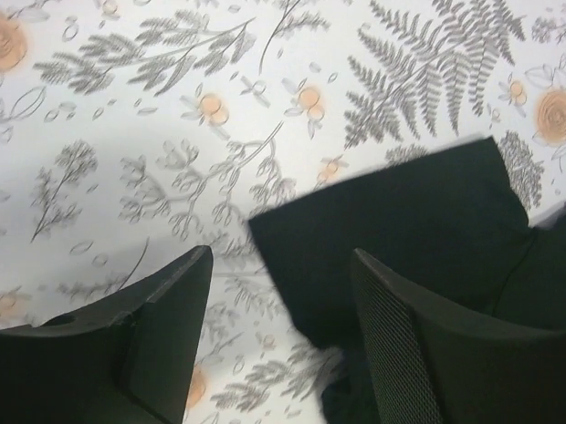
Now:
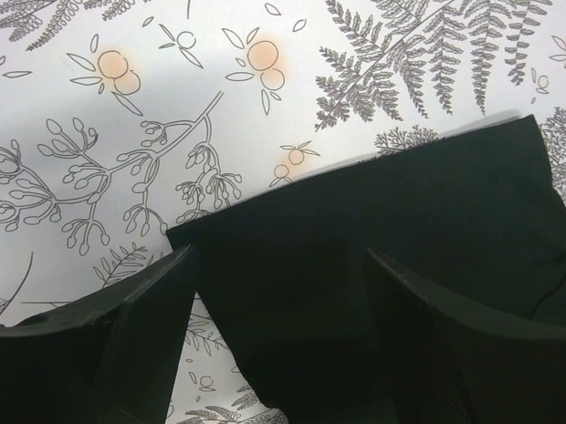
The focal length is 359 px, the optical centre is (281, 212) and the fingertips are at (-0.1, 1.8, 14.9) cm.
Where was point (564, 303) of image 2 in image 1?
[527, 275]
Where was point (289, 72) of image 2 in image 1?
[326, 109]
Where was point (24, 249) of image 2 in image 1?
[142, 235]
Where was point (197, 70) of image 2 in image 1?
[265, 108]
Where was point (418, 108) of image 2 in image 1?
[413, 133]
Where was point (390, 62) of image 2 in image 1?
[392, 101]
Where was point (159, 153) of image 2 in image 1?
[239, 165]
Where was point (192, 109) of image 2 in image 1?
[262, 134]
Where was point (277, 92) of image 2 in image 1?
[318, 122]
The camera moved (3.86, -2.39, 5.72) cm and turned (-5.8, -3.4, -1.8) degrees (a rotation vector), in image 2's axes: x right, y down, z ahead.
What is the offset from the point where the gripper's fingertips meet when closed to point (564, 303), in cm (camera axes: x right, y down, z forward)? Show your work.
Same point in image 1: (527, 275)
Lens distortion: small
Without the rotation = (527, 275) rotated by (5.8, 3.4, 1.8) degrees = (554, 248)
Disparity in y = 248 - 303 = -55 px
Pixels from centre = 248 - 212 = 36 px
Depth = (focal length · move down - pixels from centre · move ahead) / disparity = (359 · (-2.39) - 36 · 5.72) / (-55) = (-858.01 - 205.92) / (-55) = -1063.93 / (-55) = 19.3 cm
Right of the camera ≈ 15.5 cm
Down from the camera ≈ 5.0 cm
Offset = (right, down, depth) - fingertips = (15.5, 5.0, 19.3) - (-0.1, 1.8, 14.9) = (15.6, 3.2, 4.4) cm
Between the fingers? no
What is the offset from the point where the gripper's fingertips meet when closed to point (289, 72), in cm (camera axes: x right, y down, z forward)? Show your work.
Same point in image 1: (326, 109)
Lens distortion: small
Without the rotation = (326, 109) rotated by (5.8, 3.4, 1.8) degrees = (354, 69)
Disparity in x = 354 - 289 = 65 px
Pixels from centre = 354 - 281 = 73 px
Depth = (focal length · move right - pixels from centre · move ahead) / disparity = (359 · 3.86 - 73 · 5.72) / 65 = (1385.74 - 417.56) / 65 = 968.18 / 65 = 14.9 cm
Right of the camera = (x - centre x) · depth / focal length = (289 - 281) · 14.9 / 359 = 0.3 cm
Down from the camera = (y - centre y) · depth / focal length = (72 - 212) · 14.9 / 359 = -5.8 cm
Offset = (right, down, depth) - fingertips = (0.3, -5.8, 14.9) - (-0.1, 1.8, 14.9) = (0.4, -7.6, 0.0) cm
Between the fingers? no
